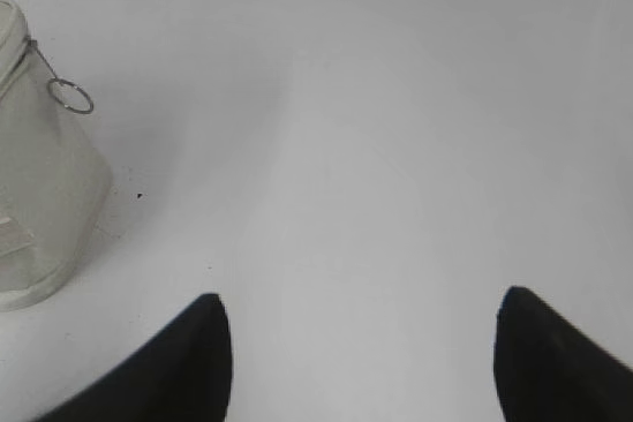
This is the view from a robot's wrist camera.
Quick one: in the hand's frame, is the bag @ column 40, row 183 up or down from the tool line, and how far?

1.7 inches down

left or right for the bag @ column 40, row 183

left

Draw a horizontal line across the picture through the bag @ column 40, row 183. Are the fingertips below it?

yes

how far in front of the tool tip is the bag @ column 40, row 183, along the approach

8.3 inches

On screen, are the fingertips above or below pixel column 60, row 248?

below

